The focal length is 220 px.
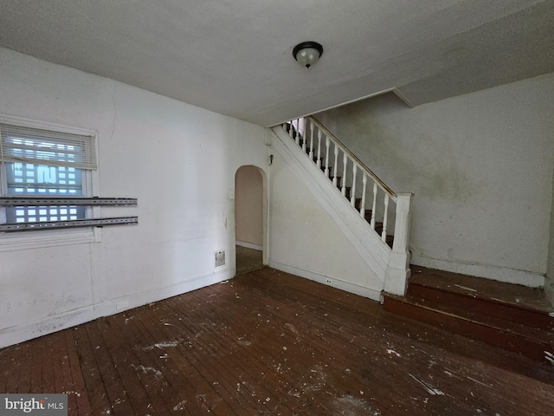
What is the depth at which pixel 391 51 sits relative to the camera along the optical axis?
2.01 meters

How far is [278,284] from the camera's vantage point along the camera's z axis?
373 centimetres

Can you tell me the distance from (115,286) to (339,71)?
3.66 metres

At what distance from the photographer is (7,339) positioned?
2.09 meters

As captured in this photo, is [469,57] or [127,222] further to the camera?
[127,222]

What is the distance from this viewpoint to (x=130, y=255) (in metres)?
2.80

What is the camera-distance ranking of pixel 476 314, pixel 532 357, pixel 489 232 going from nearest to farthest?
1. pixel 532 357
2. pixel 476 314
3. pixel 489 232

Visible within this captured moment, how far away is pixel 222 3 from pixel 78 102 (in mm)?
2059

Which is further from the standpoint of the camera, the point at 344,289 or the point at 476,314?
the point at 344,289

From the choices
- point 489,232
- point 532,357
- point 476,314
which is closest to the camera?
point 532,357

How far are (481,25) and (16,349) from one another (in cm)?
499

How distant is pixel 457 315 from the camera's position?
2.46 m

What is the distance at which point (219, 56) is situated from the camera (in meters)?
2.08

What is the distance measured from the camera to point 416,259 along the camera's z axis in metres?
3.62

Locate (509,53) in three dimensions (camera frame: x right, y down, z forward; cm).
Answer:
(229, -152, 213)

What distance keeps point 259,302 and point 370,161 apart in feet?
10.5

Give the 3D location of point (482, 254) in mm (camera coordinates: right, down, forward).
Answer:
(2945, 663, 3092)

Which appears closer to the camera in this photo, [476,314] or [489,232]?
[476,314]

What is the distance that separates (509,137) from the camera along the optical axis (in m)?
2.89

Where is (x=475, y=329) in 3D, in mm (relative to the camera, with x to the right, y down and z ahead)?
(2157, 1321, 2344)

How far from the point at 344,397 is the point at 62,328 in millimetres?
2965

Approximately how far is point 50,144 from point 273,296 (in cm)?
325

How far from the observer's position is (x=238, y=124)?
3.89 meters
